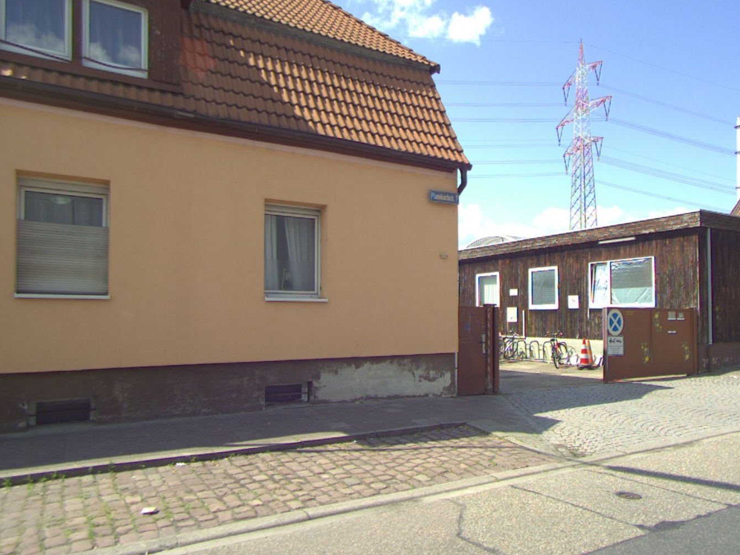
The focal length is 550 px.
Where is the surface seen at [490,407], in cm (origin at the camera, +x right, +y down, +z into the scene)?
(195, 201, 870)

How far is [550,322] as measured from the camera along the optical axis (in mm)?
18464

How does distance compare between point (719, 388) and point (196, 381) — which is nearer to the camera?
point (196, 381)

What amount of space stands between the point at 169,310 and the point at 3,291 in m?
1.87

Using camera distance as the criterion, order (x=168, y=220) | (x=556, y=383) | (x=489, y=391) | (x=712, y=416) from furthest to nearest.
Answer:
(x=556, y=383), (x=489, y=391), (x=712, y=416), (x=168, y=220)

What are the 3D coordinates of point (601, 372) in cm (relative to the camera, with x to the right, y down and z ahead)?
(538, 212, 1250)

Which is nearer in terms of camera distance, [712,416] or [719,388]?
[712,416]

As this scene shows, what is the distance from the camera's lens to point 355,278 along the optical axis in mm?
8949

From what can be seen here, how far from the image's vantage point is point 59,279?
7.13 m

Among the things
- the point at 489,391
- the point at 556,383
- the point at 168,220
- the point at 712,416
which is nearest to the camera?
the point at 168,220

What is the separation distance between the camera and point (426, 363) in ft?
31.5

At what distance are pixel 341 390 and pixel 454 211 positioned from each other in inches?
147

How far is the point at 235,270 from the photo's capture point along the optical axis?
7.95 m

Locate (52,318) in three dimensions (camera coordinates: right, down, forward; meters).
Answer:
(-3.90, 0.48, 6.82)

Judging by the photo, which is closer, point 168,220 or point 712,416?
point 168,220

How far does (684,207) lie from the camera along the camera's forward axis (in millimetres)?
14349

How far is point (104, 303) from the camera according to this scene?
7088 mm

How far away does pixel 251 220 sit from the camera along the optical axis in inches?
320

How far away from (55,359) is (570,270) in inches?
599

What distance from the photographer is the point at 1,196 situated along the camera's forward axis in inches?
260

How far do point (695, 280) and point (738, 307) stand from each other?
89.1 inches

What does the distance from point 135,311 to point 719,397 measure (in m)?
9.80

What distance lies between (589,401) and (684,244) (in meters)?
7.67
